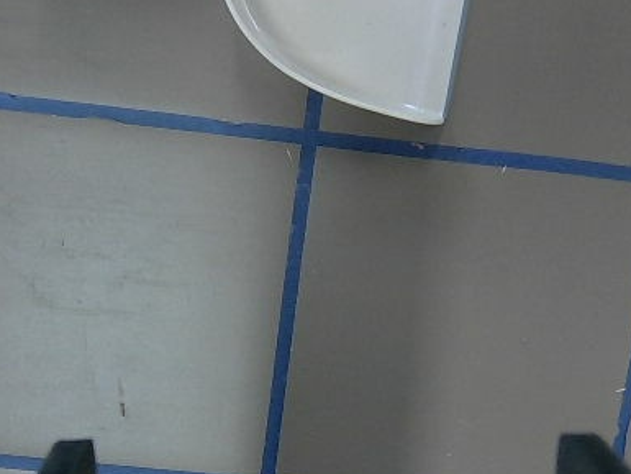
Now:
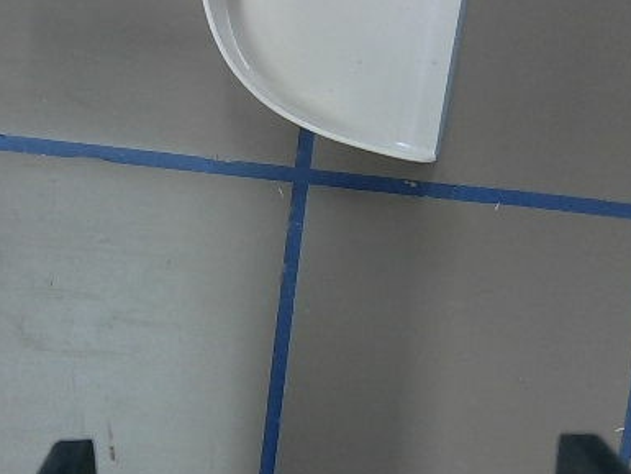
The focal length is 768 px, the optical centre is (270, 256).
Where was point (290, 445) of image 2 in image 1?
[297, 403]
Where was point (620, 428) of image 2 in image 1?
[621, 389]
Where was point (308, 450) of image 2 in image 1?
[315, 408]
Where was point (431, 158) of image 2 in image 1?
[440, 120]
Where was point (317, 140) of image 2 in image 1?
[325, 101]
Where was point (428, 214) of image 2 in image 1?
[435, 176]
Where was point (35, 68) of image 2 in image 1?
[45, 28]
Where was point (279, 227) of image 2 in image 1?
[287, 188]
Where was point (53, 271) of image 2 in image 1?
[64, 231]
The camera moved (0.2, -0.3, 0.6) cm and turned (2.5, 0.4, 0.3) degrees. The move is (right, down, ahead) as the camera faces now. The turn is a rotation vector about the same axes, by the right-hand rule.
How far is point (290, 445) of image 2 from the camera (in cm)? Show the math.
Same point in image 1: (297, 403)
Lens distortion: small
Corrected for the turn = (297, 403) rotated by (-2.5, -0.4, -0.3) degrees = (293, 438)
Shift in y = 438 - 445 = -7 px, too small to triangulate
Estimated depth ≈ 50.6 cm
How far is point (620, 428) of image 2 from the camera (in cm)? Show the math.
Same point in image 1: (621, 389)
Lens distortion: small
Corrected for the turn = (621, 389) rotated by (-2.5, -0.4, -0.3) degrees = (618, 421)
Shift in y = 421 - 428 = -7 px, too small to triangulate
Estimated depth ≈ 51.3 cm
